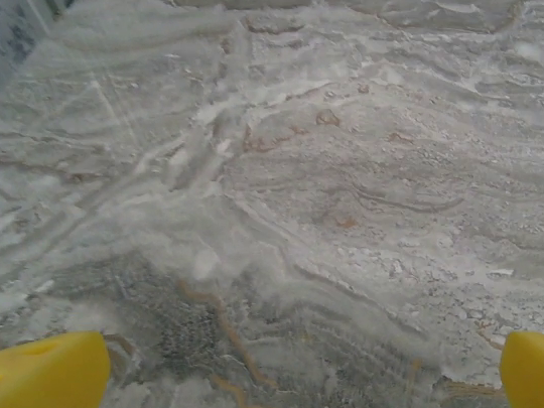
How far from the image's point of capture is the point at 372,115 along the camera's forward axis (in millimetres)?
224

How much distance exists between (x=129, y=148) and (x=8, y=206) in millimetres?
69

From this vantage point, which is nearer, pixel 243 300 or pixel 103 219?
pixel 243 300

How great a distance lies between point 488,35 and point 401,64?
0.068m

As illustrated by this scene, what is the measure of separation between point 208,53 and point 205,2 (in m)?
0.087

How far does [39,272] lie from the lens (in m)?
0.189

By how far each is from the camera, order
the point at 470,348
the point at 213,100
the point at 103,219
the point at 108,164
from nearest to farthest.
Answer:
the point at 470,348 < the point at 103,219 < the point at 108,164 < the point at 213,100

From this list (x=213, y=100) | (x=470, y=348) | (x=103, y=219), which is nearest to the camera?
(x=470, y=348)

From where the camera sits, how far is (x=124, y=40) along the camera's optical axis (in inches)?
12.69

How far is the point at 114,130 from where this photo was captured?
0.249 m

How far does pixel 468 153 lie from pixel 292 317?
0.123m

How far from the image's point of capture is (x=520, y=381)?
8.2 cm

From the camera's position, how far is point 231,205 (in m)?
0.197

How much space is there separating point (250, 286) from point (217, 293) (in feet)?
0.047

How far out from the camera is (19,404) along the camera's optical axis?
7.0 cm

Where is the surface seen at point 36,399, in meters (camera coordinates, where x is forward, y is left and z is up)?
(0.074, 0.043, -0.036)

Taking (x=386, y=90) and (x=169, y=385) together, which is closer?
(x=169, y=385)

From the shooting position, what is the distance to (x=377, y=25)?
0.285 m

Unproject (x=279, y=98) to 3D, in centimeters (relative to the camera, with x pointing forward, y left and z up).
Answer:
(24.6, -0.5, 6.6)

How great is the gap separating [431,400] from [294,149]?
135mm

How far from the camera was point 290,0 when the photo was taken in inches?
12.95

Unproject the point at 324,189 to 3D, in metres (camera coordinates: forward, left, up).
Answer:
(0.194, -0.026, 0.007)

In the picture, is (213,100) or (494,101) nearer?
(494,101)
